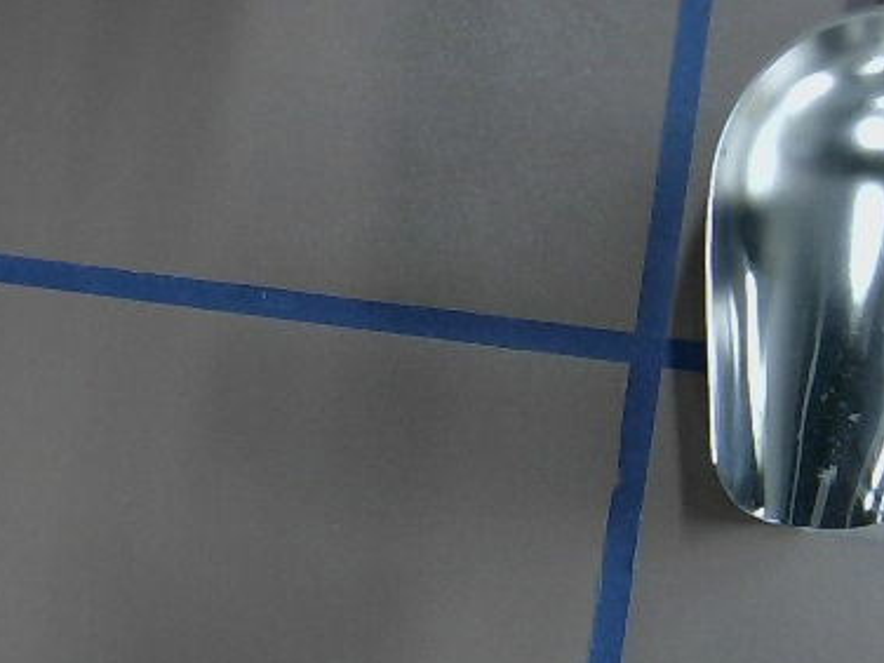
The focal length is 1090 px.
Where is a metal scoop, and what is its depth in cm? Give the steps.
Position in the image: (875, 186)
Opposite edges: (873, 8), (873, 523)
Span in the image = 523 - 8 = 515 px
Physical span ≈ 14.3 cm
Depth = focal length · physical span / span in the image = 1090 · 14.3 / 515 = 30.3 cm
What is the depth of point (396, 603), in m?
0.343
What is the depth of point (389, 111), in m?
0.358
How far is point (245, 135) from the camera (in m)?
0.362
